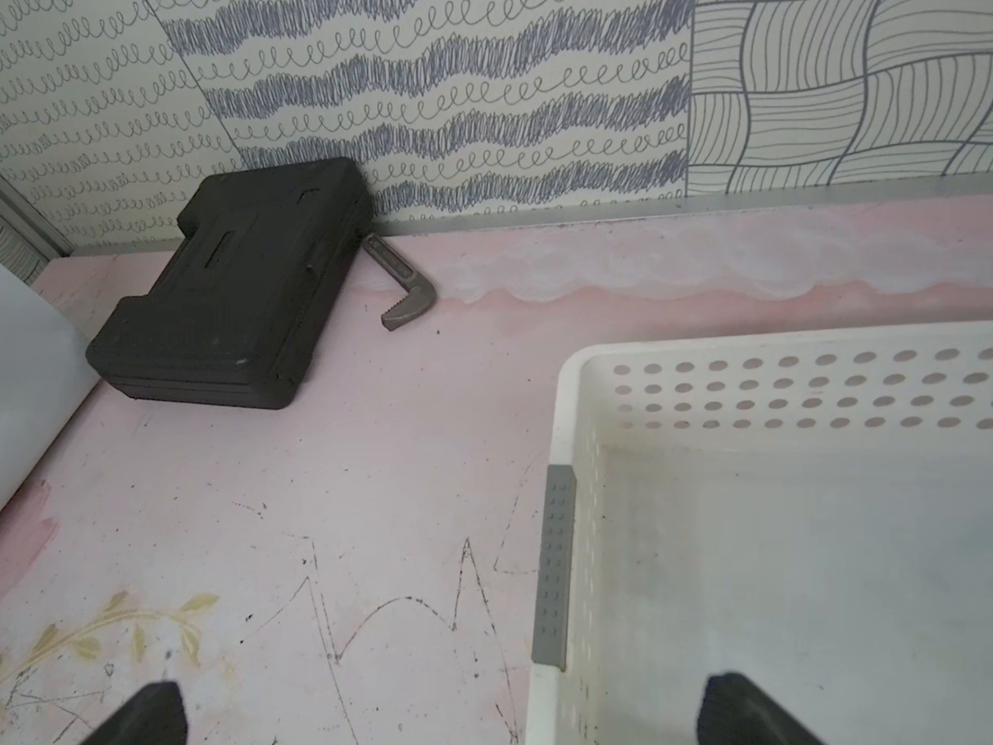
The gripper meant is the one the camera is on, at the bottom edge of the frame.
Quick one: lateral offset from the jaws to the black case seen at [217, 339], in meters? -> Should be 0.169m left.
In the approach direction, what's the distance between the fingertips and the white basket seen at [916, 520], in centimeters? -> Around 15.3cm to go.
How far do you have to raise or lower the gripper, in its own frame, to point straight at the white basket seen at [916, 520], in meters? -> It's 0.084m down in the gripper's frame.
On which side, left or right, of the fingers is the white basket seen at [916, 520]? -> Hmm, right.
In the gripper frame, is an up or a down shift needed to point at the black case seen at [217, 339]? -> Go down.
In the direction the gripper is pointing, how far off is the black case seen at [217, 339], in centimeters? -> About 32.5cm along the axis.
